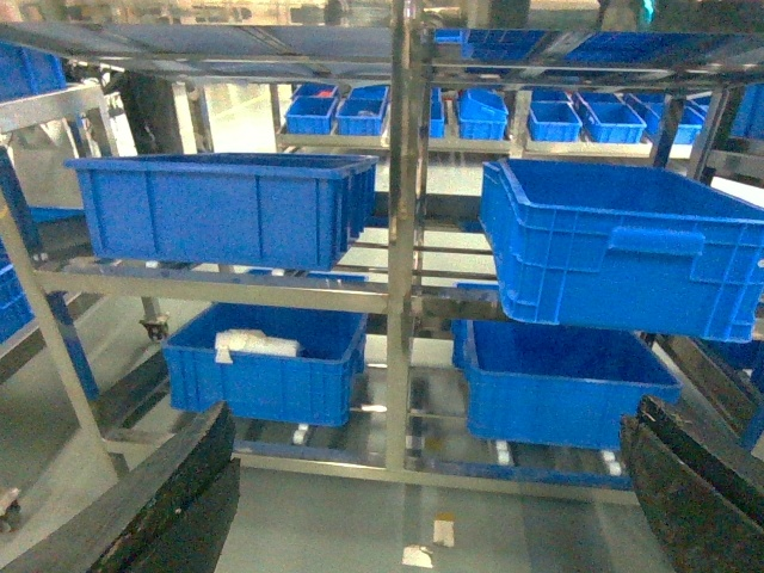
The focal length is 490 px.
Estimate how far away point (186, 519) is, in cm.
8.3
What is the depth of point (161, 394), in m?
1.268
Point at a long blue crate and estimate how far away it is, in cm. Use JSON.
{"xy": [221, 210], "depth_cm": 80.9}
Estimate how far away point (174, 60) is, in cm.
90.5
